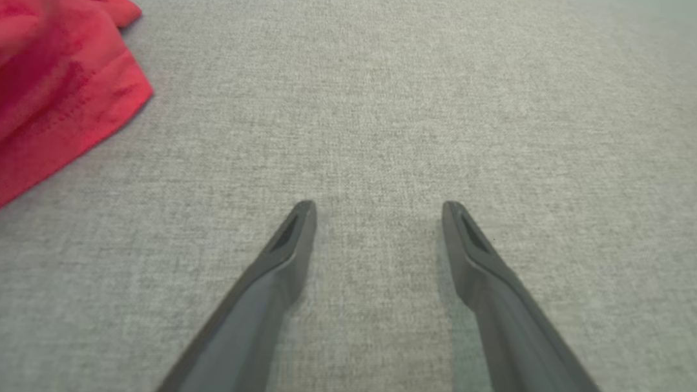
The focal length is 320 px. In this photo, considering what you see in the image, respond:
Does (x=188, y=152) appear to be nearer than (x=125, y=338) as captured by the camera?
No

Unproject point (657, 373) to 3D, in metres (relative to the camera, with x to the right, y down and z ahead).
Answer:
(0.091, 0.053, 0.083)

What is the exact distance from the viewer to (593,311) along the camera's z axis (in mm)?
92

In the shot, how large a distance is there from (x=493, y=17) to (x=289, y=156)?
181 mm

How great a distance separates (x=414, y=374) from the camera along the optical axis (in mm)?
82

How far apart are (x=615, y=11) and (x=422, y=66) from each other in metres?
0.224

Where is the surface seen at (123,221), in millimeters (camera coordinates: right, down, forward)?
(-70, 8, 101)

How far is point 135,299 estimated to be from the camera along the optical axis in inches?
3.49

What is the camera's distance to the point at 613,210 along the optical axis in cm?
11.2

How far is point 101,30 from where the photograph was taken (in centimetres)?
12.7

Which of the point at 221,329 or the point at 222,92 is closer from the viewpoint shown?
the point at 221,329

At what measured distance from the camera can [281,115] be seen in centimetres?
13.1

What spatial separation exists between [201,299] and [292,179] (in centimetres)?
4.7

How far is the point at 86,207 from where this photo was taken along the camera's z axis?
4.07 inches

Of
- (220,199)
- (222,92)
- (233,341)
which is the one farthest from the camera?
(222,92)

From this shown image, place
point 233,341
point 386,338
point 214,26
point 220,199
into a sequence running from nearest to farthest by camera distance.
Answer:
point 233,341 < point 386,338 < point 220,199 < point 214,26

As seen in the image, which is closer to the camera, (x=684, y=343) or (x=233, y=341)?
(x=233, y=341)

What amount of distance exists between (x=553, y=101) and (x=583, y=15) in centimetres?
14.4

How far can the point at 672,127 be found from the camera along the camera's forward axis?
14.4 centimetres

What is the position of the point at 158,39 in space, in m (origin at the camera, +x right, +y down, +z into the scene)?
(-0.095, -0.079, 0.161)

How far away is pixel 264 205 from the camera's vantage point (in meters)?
0.107

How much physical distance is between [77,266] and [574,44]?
0.268m
